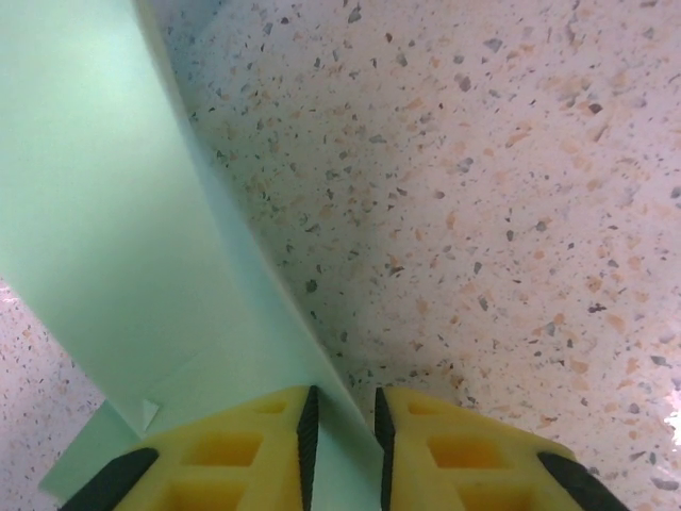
the paper @ (106, 213) or the surface at (537, 45) farther away - the paper @ (106, 213)
the surface at (627, 463)–the paper @ (106, 213) distance - 14.6 cm
less depth (the surface at (502, 166) vs the surface at (152, 49)) - the surface at (502, 166)
the surface at (592, 465) camera range - 8.6 cm
